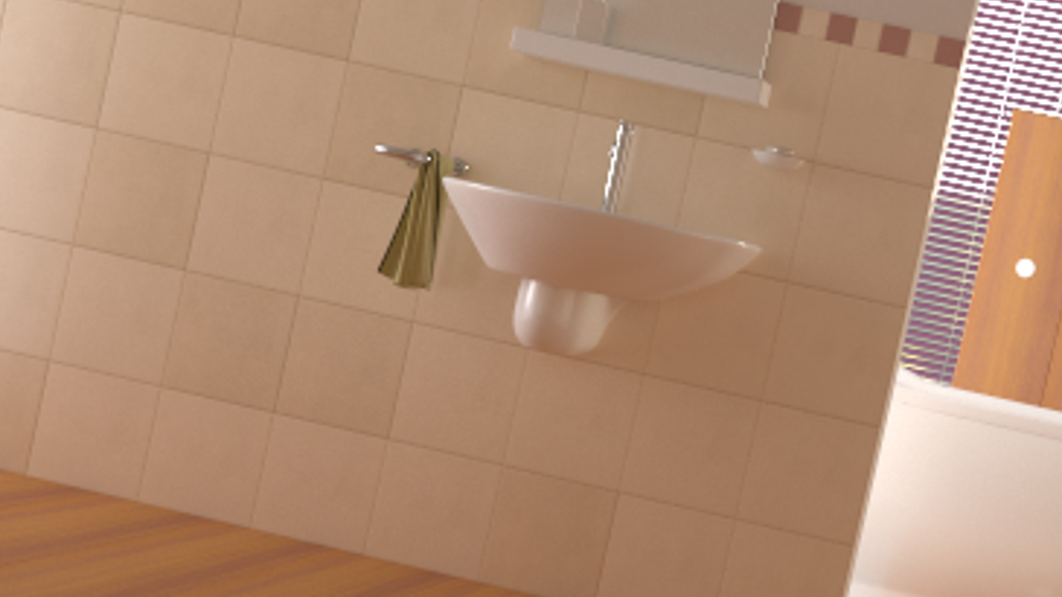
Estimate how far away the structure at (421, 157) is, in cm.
556.3
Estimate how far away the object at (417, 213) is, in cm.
556.0
